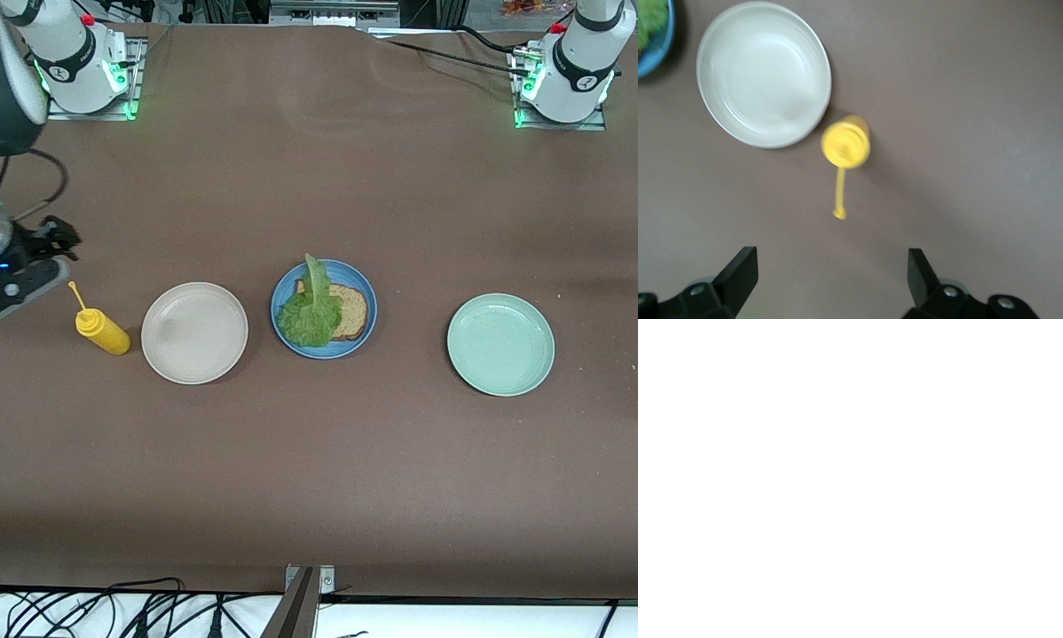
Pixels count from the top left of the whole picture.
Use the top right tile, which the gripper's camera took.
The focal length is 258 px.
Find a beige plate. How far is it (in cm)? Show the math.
Position in the image: (764, 73)
Endpoints: (711, 22), (816, 127)
Apparent span = √((816 - 711)² + (127 - 22)²) = 148 px
Actual span ≈ 20.4 cm
Depth = focal length · actual span / apparent span = 258 · 20.4 / 148 = 35.6 cm
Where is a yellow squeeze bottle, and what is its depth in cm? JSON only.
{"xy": [846, 141], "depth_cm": 25.0}
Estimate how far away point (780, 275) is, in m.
0.48
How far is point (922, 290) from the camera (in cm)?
11.8
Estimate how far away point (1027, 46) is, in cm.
35.3
